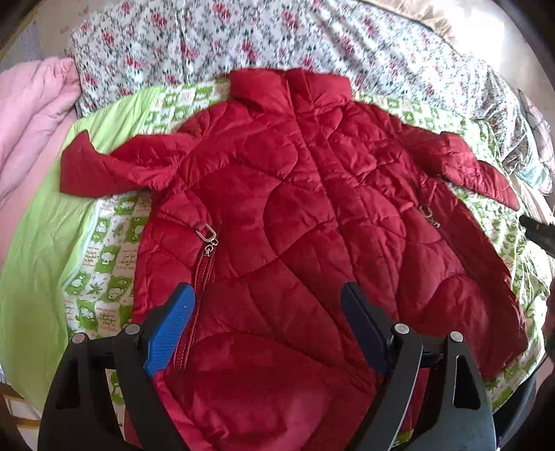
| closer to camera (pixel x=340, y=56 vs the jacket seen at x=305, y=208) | The jacket seen at x=305, y=208 |
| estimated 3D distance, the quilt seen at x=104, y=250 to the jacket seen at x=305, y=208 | 28 cm |
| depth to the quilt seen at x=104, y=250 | 24 cm |
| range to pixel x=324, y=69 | 41 cm |
